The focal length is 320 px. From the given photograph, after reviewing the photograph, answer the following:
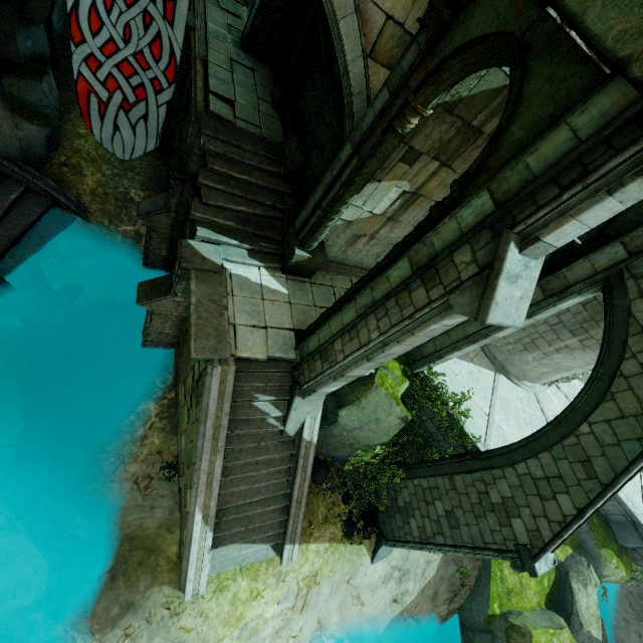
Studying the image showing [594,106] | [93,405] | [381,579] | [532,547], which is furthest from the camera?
[381,579]

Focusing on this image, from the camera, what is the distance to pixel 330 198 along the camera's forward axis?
7.50 metres

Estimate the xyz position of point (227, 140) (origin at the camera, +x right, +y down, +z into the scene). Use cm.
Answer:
(-257, -497, 881)

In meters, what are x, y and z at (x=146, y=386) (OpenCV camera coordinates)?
(-5.95, 2.20, 10.91)

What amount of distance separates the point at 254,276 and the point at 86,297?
7.19 metres

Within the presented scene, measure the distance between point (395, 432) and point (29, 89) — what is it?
1581cm

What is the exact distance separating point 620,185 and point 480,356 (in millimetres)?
10398

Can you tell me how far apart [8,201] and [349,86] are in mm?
11629

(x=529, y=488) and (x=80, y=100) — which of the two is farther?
(x=529, y=488)

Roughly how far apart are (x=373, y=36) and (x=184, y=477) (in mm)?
10581

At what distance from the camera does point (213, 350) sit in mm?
7125

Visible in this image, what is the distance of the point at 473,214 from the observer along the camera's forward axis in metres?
4.28

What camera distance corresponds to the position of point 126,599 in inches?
305

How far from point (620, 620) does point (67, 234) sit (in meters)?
31.9

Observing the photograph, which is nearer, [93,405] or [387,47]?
[387,47]

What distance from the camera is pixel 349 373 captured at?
670cm

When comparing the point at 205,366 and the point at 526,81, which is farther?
the point at 205,366

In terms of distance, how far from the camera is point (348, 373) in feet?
22.1

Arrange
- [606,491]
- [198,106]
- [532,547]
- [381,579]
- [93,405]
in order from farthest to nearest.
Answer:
[381,579] > [93,405] > [198,106] > [532,547] > [606,491]

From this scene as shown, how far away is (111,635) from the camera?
7.58 meters

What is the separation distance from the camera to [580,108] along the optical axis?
3.33 metres

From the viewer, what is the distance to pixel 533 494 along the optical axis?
22.9ft

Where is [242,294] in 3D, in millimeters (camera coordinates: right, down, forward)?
(-2014, -680, 8211)
